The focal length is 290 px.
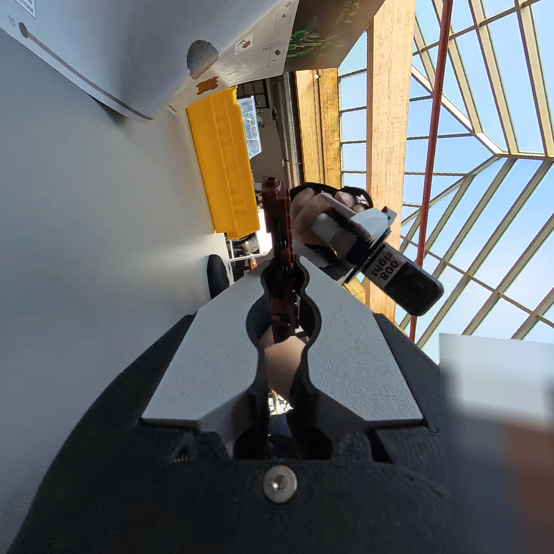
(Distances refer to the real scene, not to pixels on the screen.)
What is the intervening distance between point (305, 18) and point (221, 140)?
308 mm

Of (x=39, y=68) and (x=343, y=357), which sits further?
(x=39, y=68)

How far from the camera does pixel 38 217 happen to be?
0.383 ft

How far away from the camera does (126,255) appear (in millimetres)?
186

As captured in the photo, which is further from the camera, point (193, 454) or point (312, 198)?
point (312, 198)

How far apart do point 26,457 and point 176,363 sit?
0.199ft

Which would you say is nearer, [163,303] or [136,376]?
[136,376]

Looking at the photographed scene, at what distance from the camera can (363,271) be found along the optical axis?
337 millimetres

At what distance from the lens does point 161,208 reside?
28.2cm

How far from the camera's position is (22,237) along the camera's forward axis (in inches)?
4.20

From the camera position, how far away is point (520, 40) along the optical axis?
427.1 centimetres

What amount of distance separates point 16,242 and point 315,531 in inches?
4.91

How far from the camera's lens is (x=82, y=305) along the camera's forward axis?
13.2cm

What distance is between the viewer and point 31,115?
12.5 centimetres

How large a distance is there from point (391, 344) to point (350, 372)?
0.02 meters

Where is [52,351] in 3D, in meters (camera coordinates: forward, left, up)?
(0.109, 0.083, -0.028)

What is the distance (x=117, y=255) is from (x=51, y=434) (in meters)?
0.10

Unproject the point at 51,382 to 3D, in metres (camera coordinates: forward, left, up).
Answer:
(0.105, 0.081, -0.038)

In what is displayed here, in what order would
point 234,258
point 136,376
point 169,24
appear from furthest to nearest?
point 234,258, point 169,24, point 136,376

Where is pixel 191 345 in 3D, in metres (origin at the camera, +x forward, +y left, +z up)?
(0.084, 0.025, -0.020)

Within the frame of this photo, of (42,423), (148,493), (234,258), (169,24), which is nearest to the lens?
(148,493)

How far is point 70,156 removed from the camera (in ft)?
0.48
